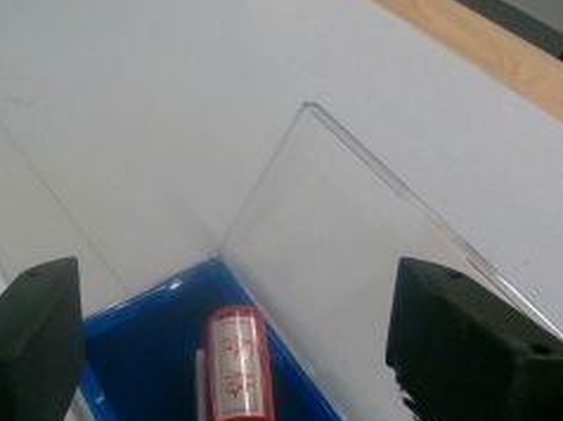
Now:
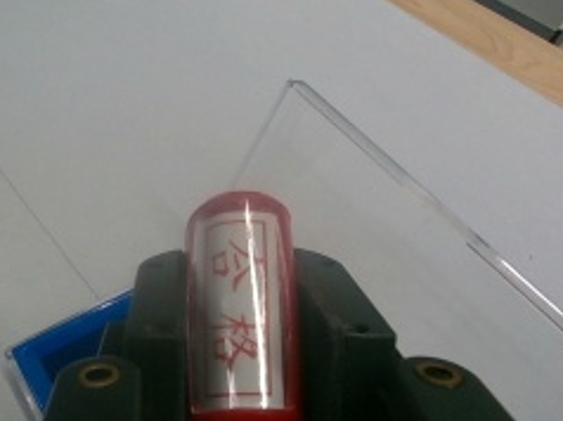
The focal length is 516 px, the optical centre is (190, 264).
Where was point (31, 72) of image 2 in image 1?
[66, 83]
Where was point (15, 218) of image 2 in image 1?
[53, 219]
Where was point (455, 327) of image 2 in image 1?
hidden
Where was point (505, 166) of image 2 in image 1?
[505, 177]
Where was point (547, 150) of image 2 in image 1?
[546, 162]
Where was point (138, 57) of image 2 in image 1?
[164, 71]
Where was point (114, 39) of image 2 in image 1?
[142, 53]
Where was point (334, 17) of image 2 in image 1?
[348, 34]
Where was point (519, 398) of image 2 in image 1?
hidden
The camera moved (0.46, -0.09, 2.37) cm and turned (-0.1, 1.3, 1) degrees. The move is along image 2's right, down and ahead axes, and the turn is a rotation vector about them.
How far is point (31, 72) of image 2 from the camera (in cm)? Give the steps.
In image 1: (66, 83)
Lens distortion: small
Corrected for the turn = (66, 83) rotated by (0.1, -1.3, -1) degrees = (50, 83)
Shift in x = 50 - 31 = 19 px
Pixels from centre = 50 - 190 = -140 px
Depth = (focal length * move right - pixels from centre * move ahead) / shift = (516 * 0.46 - (-140) * 2.37) / 19 = (237.36 - (-331.8)) / 19 = 569.16 / 19 = 30.0 cm
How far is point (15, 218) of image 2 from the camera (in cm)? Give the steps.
In image 1: (53, 219)
Lens distortion: small
Corrected for the turn = (53, 219) rotated by (0.1, -1.3, -1) degrees = (40, 220)
Shift in x = 40 - 15 = 25 px
Pixels from centre = 40 - 190 = -150 px
Depth = (focal length * move right - pixels from centre * move ahead) / shift = (516 * 0.46 - (-150) * 2.37) / 25 = (237.36 - (-355.5)) / 25 = 592.86 / 25 = 23.7 cm
